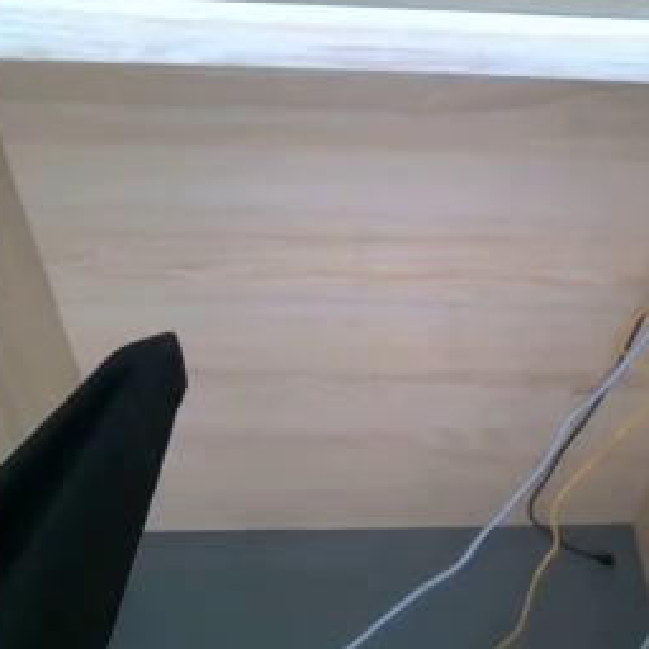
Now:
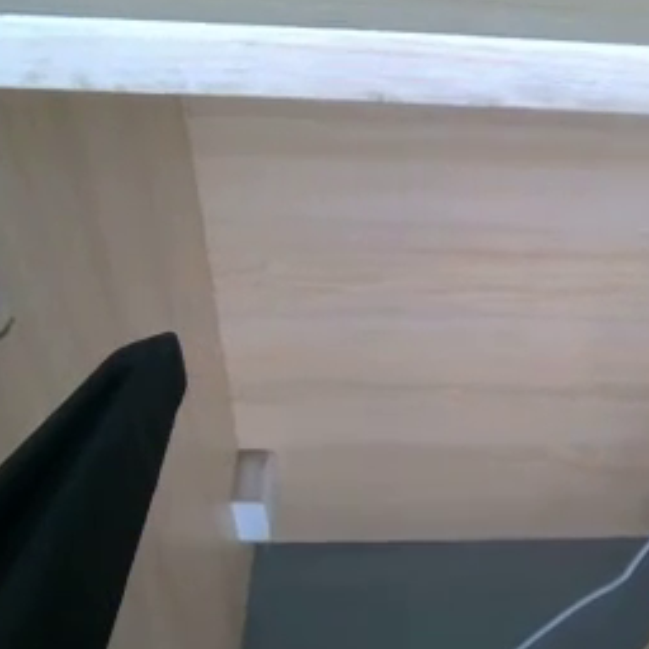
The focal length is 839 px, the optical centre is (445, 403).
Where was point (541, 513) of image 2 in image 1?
[419, 500]
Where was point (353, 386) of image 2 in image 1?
[203, 371]
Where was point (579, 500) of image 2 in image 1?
[454, 487]
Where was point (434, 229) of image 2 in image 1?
[253, 214]
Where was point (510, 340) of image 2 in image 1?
[351, 325]
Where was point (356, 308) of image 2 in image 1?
[190, 292]
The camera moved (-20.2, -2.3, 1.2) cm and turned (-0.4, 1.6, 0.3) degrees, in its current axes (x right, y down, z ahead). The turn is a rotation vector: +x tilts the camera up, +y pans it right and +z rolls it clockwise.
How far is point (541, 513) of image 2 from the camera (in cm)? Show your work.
Same point in image 1: (419, 500)
Lens distortion: small
Corrected for the turn = (419, 500) rotated by (0.4, -1.6, -0.3) degrees = (396, 494)
Shift in x = 396 - 541 = -145 px
Pixels from centre = 396 - 445 = -49 px
Depth = (focal length * move right - pixels from centre * move ahead) / shift = (839 * (-20.2) - (-49) * 1.2) / (-145) = (-16947.8 - (-58.8)) / (-145) = -16889 / (-145) = 116.5 cm
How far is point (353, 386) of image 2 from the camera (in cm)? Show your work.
Same point in image 1: (203, 371)
Lens distortion: small
Corrected for the turn = (203, 371) rotated by (0.4, -1.6, -0.3) degrees = (177, 366)
Shift in x = 177 - 353 = -176 px
Pixels from centre = 177 - 445 = -268 px
Depth = (focal length * move right - pixels from centre * move ahead) / shift = (839 * (-20.2) - (-268) * 1.2) / (-176) = (-16947.8 - (-321.6)) / (-176) = -16626.2 / (-176) = 94.5 cm
